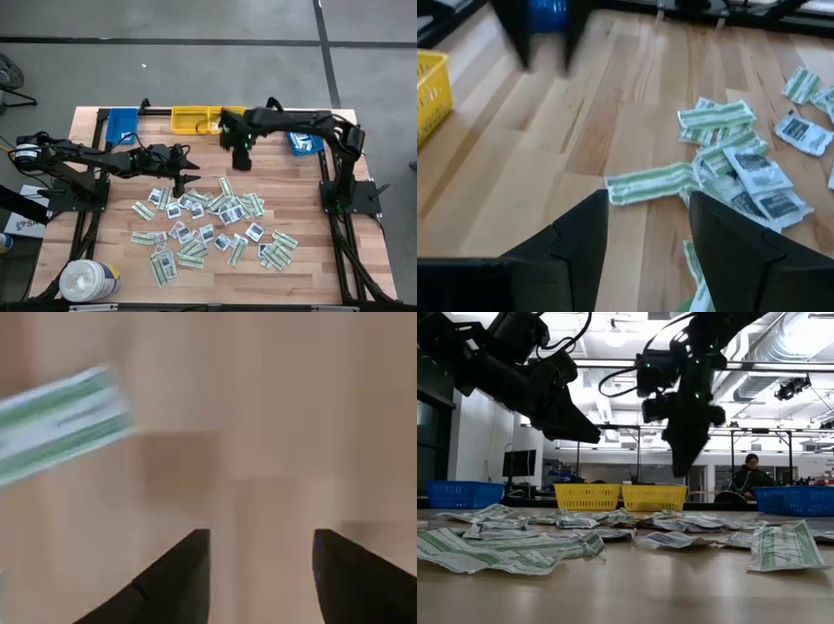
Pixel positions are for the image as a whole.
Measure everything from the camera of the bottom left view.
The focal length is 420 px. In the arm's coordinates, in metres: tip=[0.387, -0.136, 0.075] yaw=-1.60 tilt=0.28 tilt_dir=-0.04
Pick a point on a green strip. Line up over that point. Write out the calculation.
Green strip: pixel (31, 429)
Going straight down, the gripper lands at: (251, 499)
Offset right in the picture ≈ -0.099 m
Offset up in the picture ≈ 0.032 m
Picture right, in the arm's axes = (cos(yaw), sin(yaw)) = (cos(-1.60), sin(-1.60)) = (-0.029, -1.000)
Picture up, in the arm's axes = (-sin(yaw), cos(yaw)) = (1.000, -0.029)
Move = offset right × picture right + offset up × picture up = -0.099 × (-0.029, -1.000) + 0.032 × (1.000, -0.029) = (0.035, 0.098) m
Goal = tip + move = (0.387, -0.136) + (0.035, 0.098) = (0.422, -0.038) m
Length of the move = √(0.035² + 0.098²) = 0.104 m
Lined up to begin with (within 0.02 m)? 0.104 ≥ 0.02, so no
